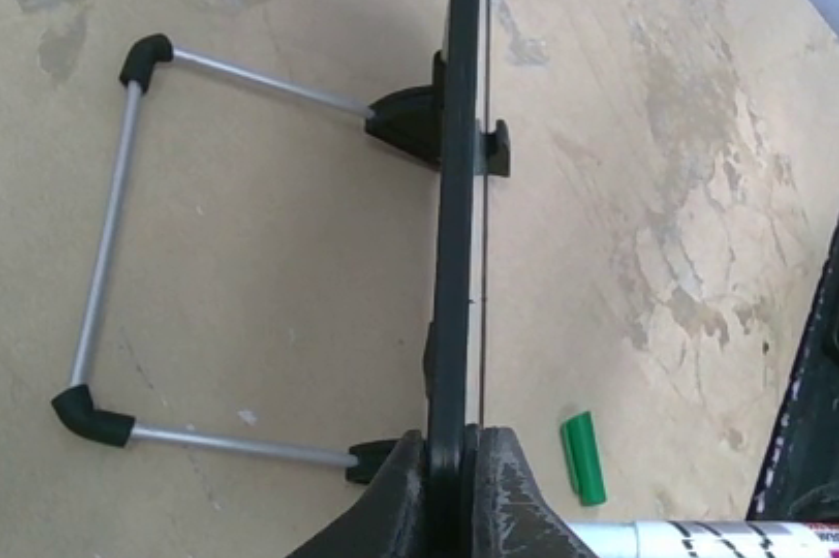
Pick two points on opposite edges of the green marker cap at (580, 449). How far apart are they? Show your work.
True size ≈ 4.0 cm
Opposite edges: (574, 415), (591, 505)
Apparent size = √((591 − 574)² + (505 − 415)²) = 92 px
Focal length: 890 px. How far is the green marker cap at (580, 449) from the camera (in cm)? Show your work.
Distance from the camera = focal length × true size ÷ apparent size = 890 × 4.0 ÷ 92 = 38.7 cm
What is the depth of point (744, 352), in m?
0.515
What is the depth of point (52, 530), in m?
0.267
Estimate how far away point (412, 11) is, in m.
0.448
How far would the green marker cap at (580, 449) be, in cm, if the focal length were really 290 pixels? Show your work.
Distance from the camera = focal length × true size ÷ apparent size = 290 × 4.0 ÷ 92 = 12.6 cm
